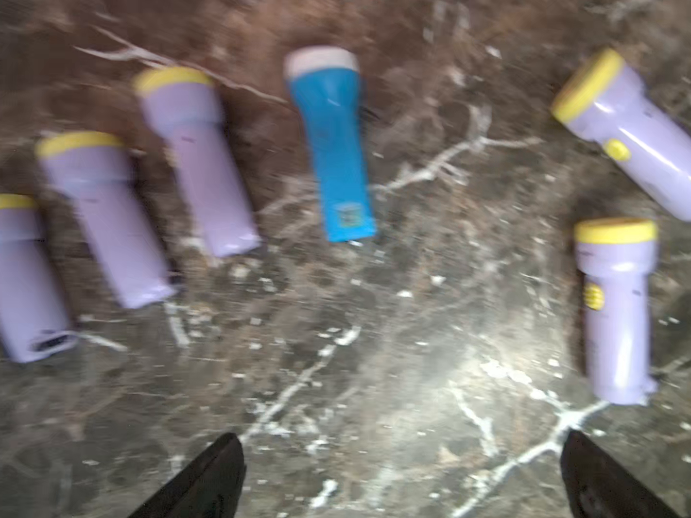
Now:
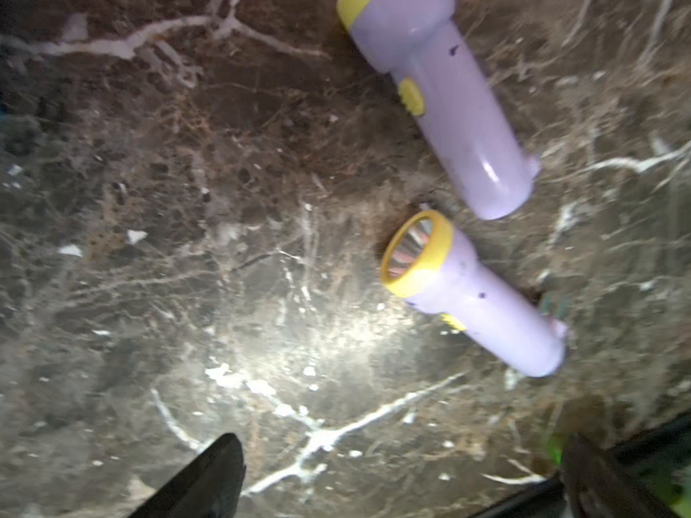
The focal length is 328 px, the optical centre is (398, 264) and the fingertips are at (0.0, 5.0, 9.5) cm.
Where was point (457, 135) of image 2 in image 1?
[660, 166]
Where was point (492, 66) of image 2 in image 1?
[667, 106]
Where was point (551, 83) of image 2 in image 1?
out of view
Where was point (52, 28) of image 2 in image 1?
[394, 174]
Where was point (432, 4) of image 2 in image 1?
[631, 92]
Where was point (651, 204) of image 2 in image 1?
out of view
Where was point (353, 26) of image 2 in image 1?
[570, 120]
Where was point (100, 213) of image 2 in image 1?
[418, 269]
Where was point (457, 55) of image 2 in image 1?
[652, 115]
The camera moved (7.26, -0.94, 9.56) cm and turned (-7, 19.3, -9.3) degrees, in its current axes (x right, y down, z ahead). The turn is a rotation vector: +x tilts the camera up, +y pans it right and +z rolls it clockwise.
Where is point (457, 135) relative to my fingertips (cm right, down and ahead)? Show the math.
In image 1: (660, 166)
Lens distortion: small
With the camera's turn undone = (660, 166) rotated by (7, -19.3, 9.3) degrees = (531, 173)
Disparity in x = 531 − 457 = 74 px
Pixels from centre = 531 − 398 = 133 px
Depth = (focal length × move right − pixels from centre × move ahead) ÷ disparity = (328 × 7.26 − 133 × 9.56) ÷ 74 = (2381.28 − 1271.48) ÷ 74 = 1109.8 ÷ 74 = 15.0 cm
Right of the camera ≈ 2.7 cm
Down from the camera ≈ -5.5 cm
From the fingertips = (right, down, depth) − fingertips = (2.7, -5.5, 15.0) − (0.0, 5.0, 9.5) = (2.7, -10.5, 5.5) cm
If I closed now, would that point be between the fingertips? no
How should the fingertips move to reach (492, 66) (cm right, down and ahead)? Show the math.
In image 1: (667, 106)
Lens distortion: small
With the camera's turn undone = (667, 106) rotated by (7, -19.3, 9.3) degrees = (547, 122)
Disparity in y = 122 − 66 = 56 px
Pixels from centre = 122 − 264 = -142 px
Depth = (focal length × move down − pixels from centre × move ahead) ÷ disparity = (328 × (-0.94) − (-142) × 9.56) ÷ 56 = (-308.32 − (-1357.52)) ÷ 56 = 1049.2 ÷ 56 = 18.7 cm
Right of the camera ≈ 5.4 cm
Down from the camera ≈ -10.5 cm
From the fingertips = (right, down, depth) − fingertips = (5.4, -10.5, 18.7) − (0.0, 5.0, 9.5) = (5.4, -15.5, 9.2) cm
If I closed now, would that point be between the fingertips? no
